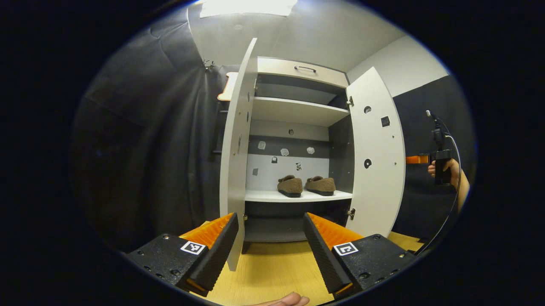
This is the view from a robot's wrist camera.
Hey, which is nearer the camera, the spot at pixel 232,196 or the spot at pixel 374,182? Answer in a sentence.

The nearer to the camera, of the spot at pixel 232,196 and the spot at pixel 374,182, is the spot at pixel 232,196.

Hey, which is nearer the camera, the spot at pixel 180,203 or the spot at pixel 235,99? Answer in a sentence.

The nearer to the camera, of the spot at pixel 180,203 and the spot at pixel 235,99, is the spot at pixel 235,99.

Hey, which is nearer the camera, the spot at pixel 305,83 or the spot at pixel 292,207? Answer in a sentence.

The nearer to the camera, of the spot at pixel 305,83 and the spot at pixel 292,207, is the spot at pixel 305,83.

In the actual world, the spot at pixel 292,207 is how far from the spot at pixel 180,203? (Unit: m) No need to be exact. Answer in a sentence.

The segment joining the spot at pixel 292,207 and the spot at pixel 180,203 has a length of 0.64 m.

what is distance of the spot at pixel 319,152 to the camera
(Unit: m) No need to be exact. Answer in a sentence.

The distance from the camera to the spot at pixel 319,152 is 0.76 m.

